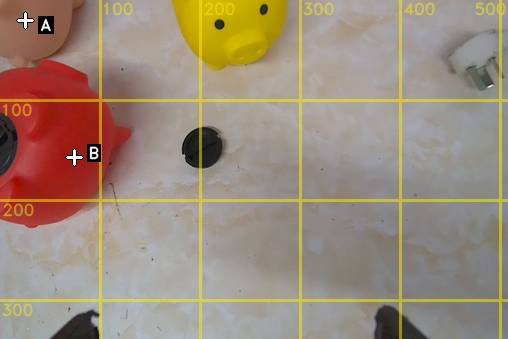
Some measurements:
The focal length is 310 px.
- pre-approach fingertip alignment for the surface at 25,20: left 19 cm, up 6 cm
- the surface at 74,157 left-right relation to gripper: left
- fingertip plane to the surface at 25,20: 24 cm
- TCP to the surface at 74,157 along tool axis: 14 cm
